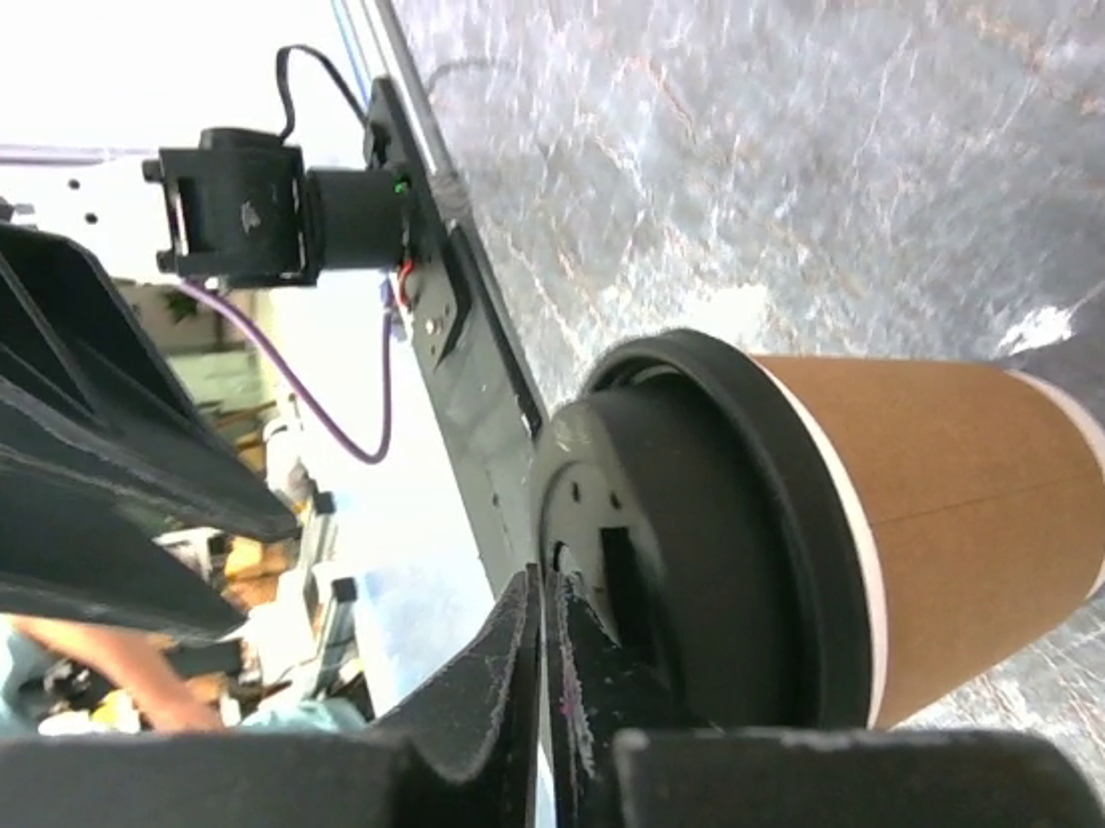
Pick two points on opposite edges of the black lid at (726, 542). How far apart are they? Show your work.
Real span ≈ 6.3 cm
Edge pixels: (581, 393), (869, 689)
Span in pixels = √((869 − 581)² + (689 − 393)²) = 413 px
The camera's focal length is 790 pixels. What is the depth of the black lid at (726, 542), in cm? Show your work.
Depth = focal length × real span ÷ span in pixels = 790 × 6.3 ÷ 413 = 12.1 cm
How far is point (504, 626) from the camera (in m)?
0.114
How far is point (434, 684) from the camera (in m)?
0.093
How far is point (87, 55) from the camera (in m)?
0.661
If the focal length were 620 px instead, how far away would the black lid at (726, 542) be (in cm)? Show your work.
Depth = focal length × real span ÷ span in pixels = 620 × 6.3 ÷ 413 = 9.5 cm
